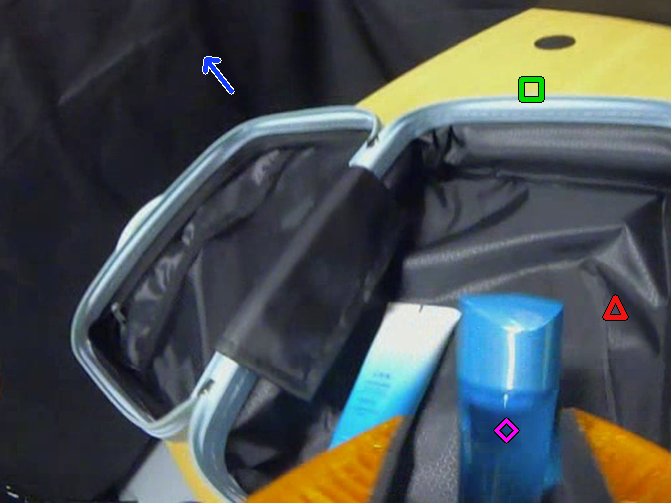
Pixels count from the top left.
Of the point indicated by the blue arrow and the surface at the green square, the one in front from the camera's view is the surface at the green square.
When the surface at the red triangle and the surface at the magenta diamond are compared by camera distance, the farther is the surface at the red triangle.
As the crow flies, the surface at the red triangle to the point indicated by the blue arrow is 960 mm.
